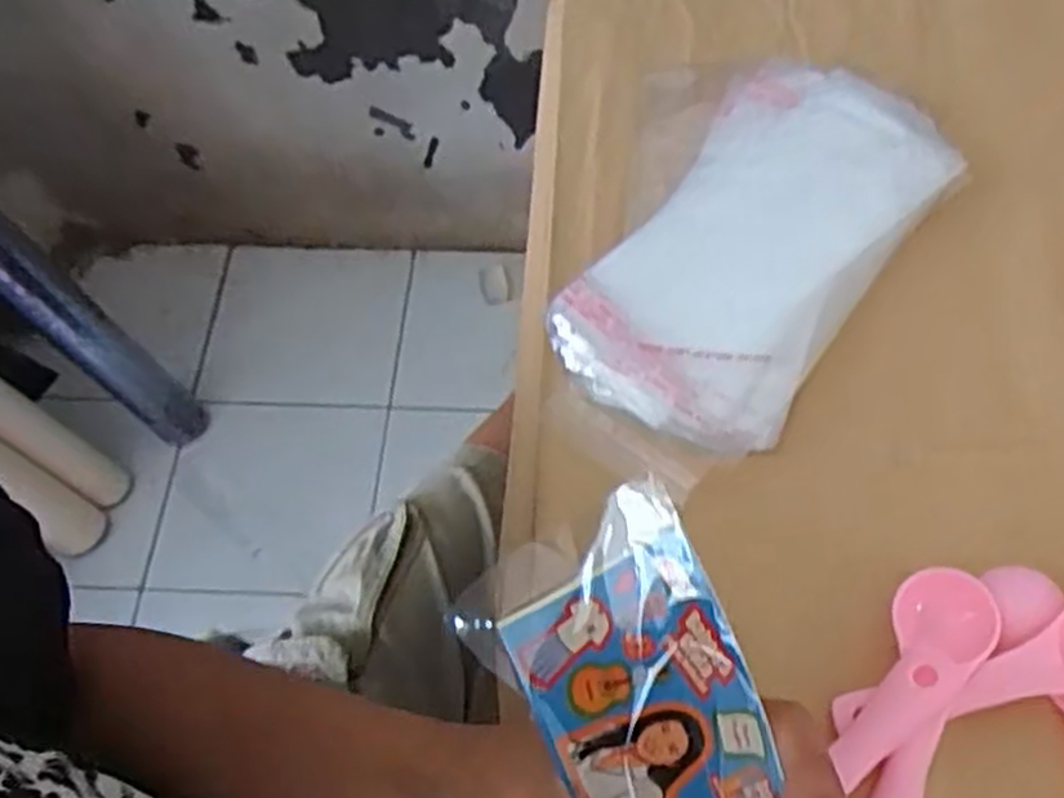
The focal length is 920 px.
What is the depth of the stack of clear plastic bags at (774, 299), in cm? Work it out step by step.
Edges: (868, 80), (606, 457)
Real span ≈ 19.8 cm
Apparent span = sqrt((868 - 606)^2 + (457 - 80)^2) = 459 px
Distance from the camera = focal length * real span / apparent span = 920 * 19.8 / 459 = 39.7 cm
